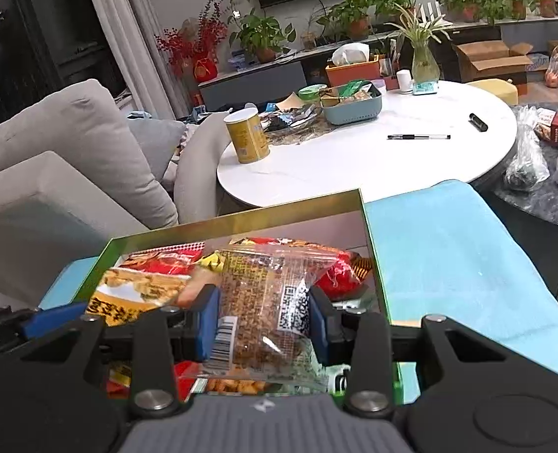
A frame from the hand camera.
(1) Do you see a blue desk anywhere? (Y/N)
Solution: Y.
